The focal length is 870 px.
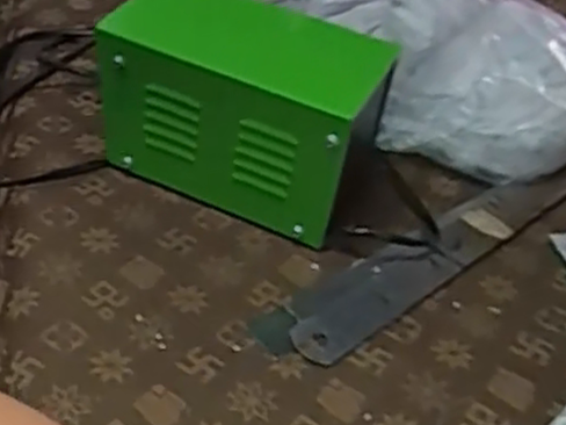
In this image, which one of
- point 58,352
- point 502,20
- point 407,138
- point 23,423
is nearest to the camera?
point 23,423

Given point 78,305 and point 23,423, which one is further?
point 78,305

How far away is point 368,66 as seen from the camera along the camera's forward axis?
53.1cm

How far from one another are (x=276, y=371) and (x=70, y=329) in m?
0.11

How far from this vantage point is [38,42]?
0.66 m

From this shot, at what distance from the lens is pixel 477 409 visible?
1.503 ft

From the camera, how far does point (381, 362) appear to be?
0.47 m

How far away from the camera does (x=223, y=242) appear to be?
524 millimetres

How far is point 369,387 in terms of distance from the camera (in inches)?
18.06

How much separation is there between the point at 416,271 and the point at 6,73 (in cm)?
35.2

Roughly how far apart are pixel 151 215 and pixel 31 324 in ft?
0.34

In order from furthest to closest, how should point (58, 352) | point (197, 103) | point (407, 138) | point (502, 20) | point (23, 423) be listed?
1. point (502, 20)
2. point (407, 138)
3. point (197, 103)
4. point (58, 352)
5. point (23, 423)

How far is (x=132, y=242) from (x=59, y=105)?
14.9cm

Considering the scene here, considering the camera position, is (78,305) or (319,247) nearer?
(78,305)

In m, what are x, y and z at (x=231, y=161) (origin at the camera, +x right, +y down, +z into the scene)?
(-0.031, -0.030, 0.521)

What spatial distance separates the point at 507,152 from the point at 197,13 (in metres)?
0.22

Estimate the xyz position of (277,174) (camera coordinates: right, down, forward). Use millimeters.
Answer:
(-3, -22, 508)

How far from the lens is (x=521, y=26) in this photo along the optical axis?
659 millimetres

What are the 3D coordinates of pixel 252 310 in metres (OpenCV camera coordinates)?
(-0.017, 0.055, 0.491)

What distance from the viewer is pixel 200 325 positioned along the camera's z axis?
1.566 ft

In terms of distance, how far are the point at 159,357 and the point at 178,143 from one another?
0.14 meters

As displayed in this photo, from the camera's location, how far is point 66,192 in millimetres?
542

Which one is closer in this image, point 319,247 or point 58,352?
point 58,352
